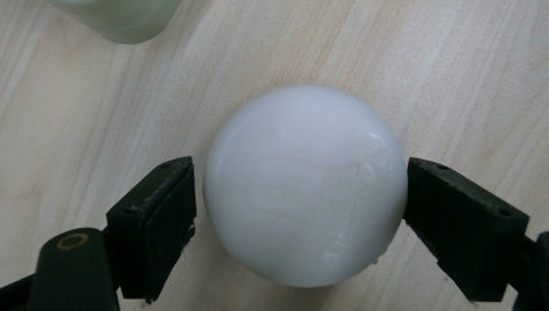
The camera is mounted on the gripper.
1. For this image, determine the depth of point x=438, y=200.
3.1 inches from the camera.
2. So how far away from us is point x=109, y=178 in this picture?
4.8 inches or so.
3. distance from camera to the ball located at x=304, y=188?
The camera is 2.9 inches from the ball located at x=304, y=188.
